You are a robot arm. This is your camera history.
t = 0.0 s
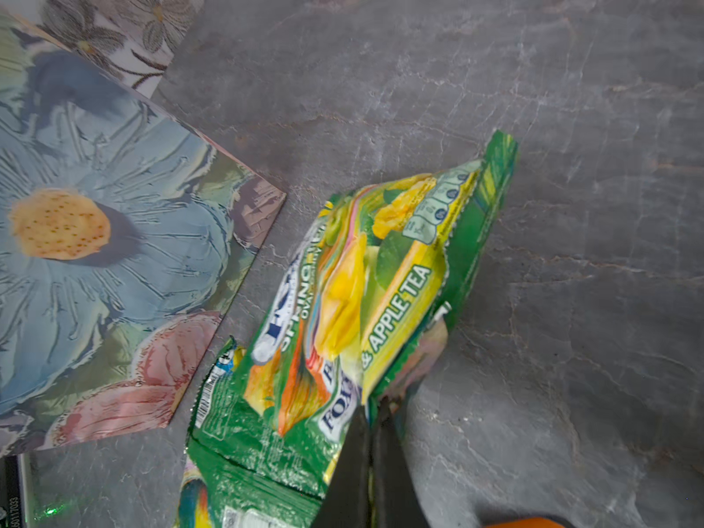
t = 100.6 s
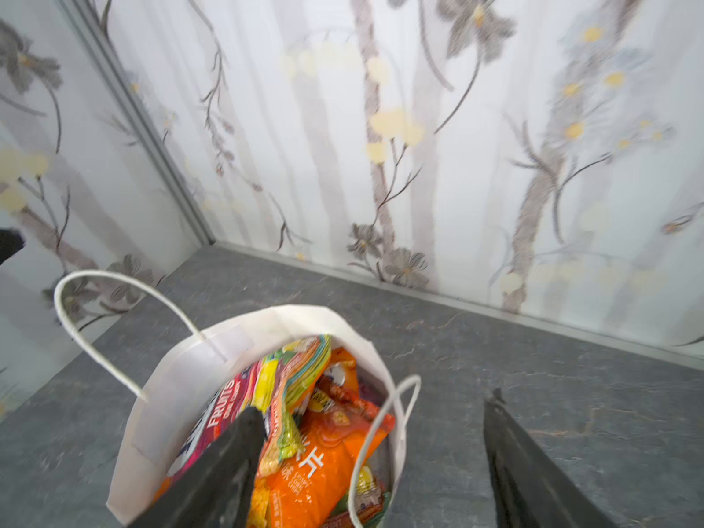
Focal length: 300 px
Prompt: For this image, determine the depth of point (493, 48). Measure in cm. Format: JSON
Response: {"answer_cm": 34.9}

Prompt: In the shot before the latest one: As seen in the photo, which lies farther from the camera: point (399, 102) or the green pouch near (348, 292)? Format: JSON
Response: {"answer": "point (399, 102)"}

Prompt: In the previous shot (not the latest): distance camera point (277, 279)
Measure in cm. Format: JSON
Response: {"answer_cm": 23.7}

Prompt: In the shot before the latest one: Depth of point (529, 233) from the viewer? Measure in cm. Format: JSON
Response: {"answer_cm": 15.0}

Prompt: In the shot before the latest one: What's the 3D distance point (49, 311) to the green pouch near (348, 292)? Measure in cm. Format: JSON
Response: {"answer_cm": 16.6}

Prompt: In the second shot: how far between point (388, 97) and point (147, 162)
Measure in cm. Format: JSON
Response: {"answer_cm": 60.5}

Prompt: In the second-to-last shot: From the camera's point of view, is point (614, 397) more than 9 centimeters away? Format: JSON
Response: {"answer": true}

